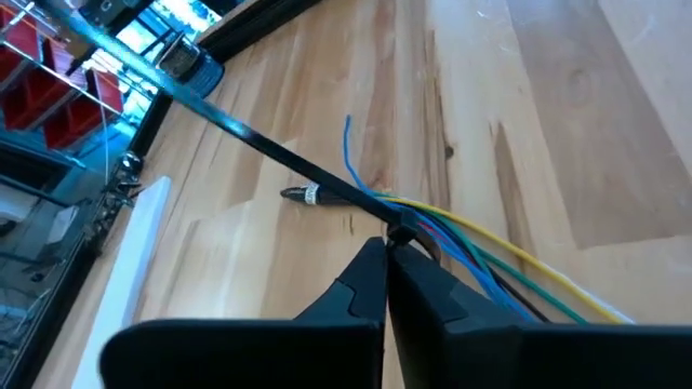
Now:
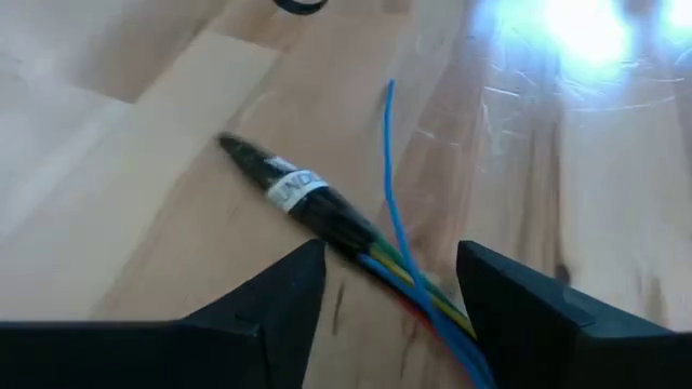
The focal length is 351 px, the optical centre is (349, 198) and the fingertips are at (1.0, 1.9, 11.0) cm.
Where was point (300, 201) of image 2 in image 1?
[318, 196]
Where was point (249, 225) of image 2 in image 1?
[308, 219]
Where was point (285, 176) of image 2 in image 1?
[306, 190]
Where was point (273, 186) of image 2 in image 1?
[305, 198]
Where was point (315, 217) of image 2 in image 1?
[326, 198]
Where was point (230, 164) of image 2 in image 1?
[292, 201]
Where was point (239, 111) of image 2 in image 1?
[288, 177]
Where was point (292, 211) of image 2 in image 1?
[316, 201]
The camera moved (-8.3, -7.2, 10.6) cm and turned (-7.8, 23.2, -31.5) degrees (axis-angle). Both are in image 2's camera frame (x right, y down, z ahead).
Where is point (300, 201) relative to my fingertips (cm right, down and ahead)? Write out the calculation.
Same point in image 1: (318, 196)
Lens distortion: small
Corrected for the turn = (318, 196) rotated by (7.8, -23.2, 31.5) degrees = (188, 86)
Parallax in y = 86 − 201 = -115 px
Pixels from centre = 86 − 198 = -112 px
Depth = (focal length × move down − pixels from centre × move ahead) ÷ parallax = (351 × (-7.2) − (-112) × 10.6) ÷ (-115) = (-2527.2 − (-1187.2)) ÷ (-115) = -1340 ÷ (-115) = 11.7 cm
Right of the camera = (x − centre x) × depth ÷ focal length = (300 − 349) × 11.7 ÷ 351 = -1.6 cm
Down from the camera = (y − centre y) × depth ÷ focal length = (201 − 198) × 11.7 ÷ 351 = 0.1 cm
From the fingertips = (right, down, depth) − fingertips = (-1.6, 0.1, 11.7) − (1.0, 1.9, 11.0) = (-2.6, -1.8, 0.7) cm
Would closing now pinch that exact spot? maybe
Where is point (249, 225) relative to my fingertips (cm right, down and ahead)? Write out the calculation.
Same point in image 1: (308, 219)
Lens distortion: small
Corrected for the turn = (308, 219) rotated by (7.8, -23.2, 31.5) degrees = (163, 102)
Parallax in y = 102 − 225 = -123 px
Pixels from centre = 102 − 198 = -96 px
Depth = (focal length × move down − pixels from centre × move ahead) ÷ parallax = (351 × (-7.2) − (-96) × 10.6) ÷ (-123) = (-2527.2 − (-1017.6)) ÷ (-123) = -1509.6 ÷ (-123) = 12.3 cm
Right of the camera = (x − centre x) × depth ÷ focal length = (249 − 349) × 12.3 ÷ 351 = -3.5 cm
Down from the camera = (y − centre y) × depth ÷ focal length = (225 − 198) × 12.3 ÷ 351 = 0.9 cm
From the fingertips = (right, down, depth) − fingertips = (-3.5, 0.9, 12.3) − (1.0, 1.9, 11.0) = (-4.5, -1.0, 1.3) cm
Would closing now pinch that exact spot? no
